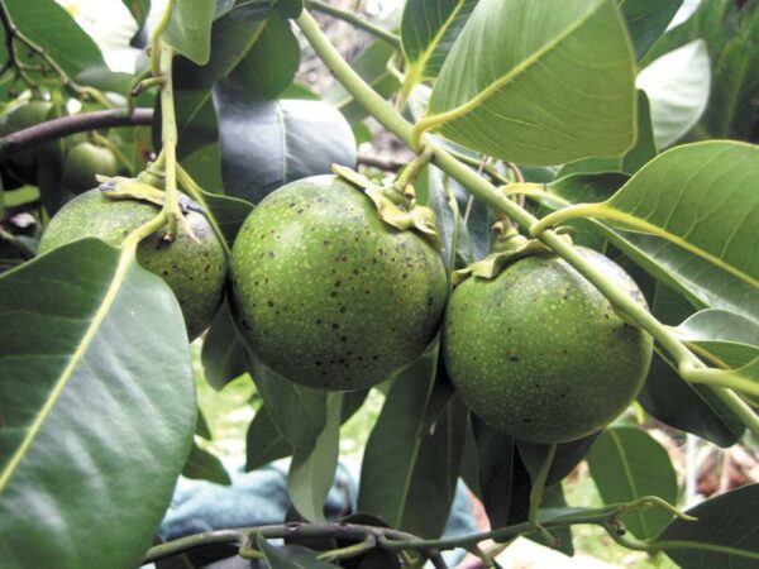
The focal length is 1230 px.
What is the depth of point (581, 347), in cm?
45.4
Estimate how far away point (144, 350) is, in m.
0.403
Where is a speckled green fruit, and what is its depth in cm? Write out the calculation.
Pixel: (334, 287)
Endpoints: (248, 219), (418, 353)
Apparent span = √((418 - 248)² + (353 - 219)²) = 216 px
Actual span ≈ 8.0 cm
Depth = focal length × actual span / apparent span = 1230 × 8.0 / 216 = 45.6 cm
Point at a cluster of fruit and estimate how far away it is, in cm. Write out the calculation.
Pixel: (395, 307)
Endpoints: (56, 216), (643, 378)
Apparent span = √((643 - 56)² + (378 - 216)²) = 609 px
Actual span ≈ 22.7 cm
Depth = focal length × actual span / apparent span = 1230 × 22.7 / 609 = 45.8 cm
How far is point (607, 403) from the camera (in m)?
0.463
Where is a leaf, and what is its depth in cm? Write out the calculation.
Pixel: (411, 454)
Endpoints: (406, 530), (426, 350)
Apparent span = √((426 - 406)² + (530 - 350)²) = 181 px
Actual span ≈ 8.8 cm
Depth = focal length × actual span / apparent span = 1230 × 8.8 / 181 = 59.8 cm
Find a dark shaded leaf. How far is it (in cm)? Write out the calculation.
Pixel: (276, 140)
Endpoints: (219, 135), (354, 147)
Apparent span = √((354 - 219)² + (147 - 135)²) = 136 px
Actual span ≈ 5.9 cm
Depth = focal length × actual span / apparent span = 1230 × 5.9 / 136 = 53.4 cm
